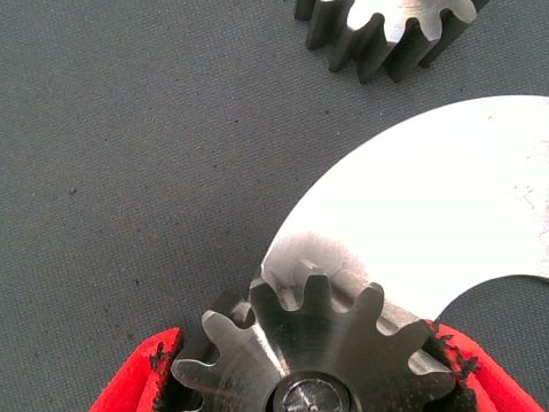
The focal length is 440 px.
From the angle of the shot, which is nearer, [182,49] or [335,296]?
[335,296]

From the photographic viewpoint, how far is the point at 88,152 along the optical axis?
112mm

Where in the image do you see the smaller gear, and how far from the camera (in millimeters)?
(310, 398), 76 millimeters

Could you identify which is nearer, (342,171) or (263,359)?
(263,359)

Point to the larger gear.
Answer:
(395, 9)

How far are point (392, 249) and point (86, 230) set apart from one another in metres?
0.077

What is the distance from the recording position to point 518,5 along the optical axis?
0.120 metres

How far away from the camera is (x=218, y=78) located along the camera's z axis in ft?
0.377

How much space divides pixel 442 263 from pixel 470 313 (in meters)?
0.017

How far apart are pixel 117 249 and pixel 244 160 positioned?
0.040 meters

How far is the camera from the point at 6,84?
11.2cm

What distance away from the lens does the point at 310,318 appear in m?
0.075

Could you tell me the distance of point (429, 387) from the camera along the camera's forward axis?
75mm

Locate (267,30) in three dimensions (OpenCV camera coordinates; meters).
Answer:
(-0.002, -0.046, 0.116)

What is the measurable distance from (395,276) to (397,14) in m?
0.059

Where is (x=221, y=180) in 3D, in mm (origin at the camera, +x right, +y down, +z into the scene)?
(-14, -6, 114)

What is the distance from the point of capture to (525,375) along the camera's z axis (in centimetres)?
11.4

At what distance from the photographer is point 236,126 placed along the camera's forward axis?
0.115 m
